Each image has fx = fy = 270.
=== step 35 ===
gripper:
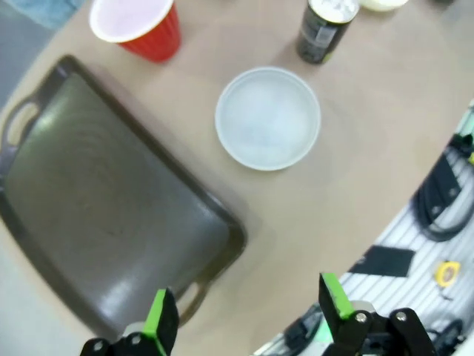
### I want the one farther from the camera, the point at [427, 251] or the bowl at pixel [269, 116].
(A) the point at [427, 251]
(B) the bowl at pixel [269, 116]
A

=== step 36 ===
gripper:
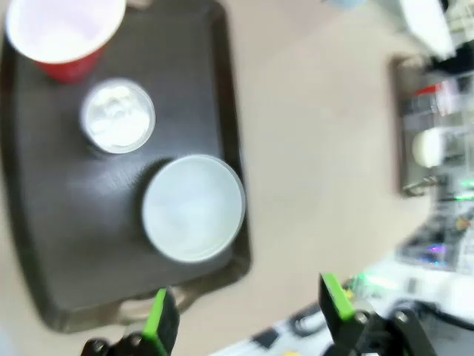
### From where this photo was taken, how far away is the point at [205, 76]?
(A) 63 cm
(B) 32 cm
B

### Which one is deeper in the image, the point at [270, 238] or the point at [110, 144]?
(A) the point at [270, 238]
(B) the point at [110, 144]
A

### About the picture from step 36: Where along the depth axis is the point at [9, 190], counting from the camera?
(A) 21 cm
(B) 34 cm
A

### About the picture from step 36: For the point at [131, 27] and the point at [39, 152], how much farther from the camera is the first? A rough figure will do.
4 cm

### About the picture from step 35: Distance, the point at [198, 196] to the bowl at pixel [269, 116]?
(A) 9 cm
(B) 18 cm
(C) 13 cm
C

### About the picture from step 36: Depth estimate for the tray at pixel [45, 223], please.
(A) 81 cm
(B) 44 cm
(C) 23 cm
C

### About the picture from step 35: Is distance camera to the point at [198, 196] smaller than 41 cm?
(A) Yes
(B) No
A

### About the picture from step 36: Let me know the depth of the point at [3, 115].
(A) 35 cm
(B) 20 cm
B

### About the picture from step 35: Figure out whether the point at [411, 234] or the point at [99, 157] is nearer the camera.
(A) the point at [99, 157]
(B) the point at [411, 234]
A

